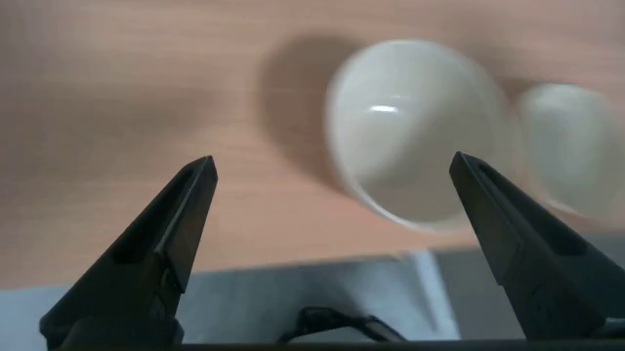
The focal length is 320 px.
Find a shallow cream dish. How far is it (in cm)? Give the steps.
Pixel: (573, 147)
Edge pixels: (563, 85), (587, 216)
Size in pixels = √((587 - 563)² + (216 - 85)²) = 133 px
Real size ≈ 14.4 cm
Distance from the camera = focal length × real size / size in pixels = 320 × 14.4 / 133 = 34.6 cm
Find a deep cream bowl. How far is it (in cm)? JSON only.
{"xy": [414, 132], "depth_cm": 30.3}
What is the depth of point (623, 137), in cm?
34.7
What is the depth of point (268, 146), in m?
0.284
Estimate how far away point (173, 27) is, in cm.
28.4
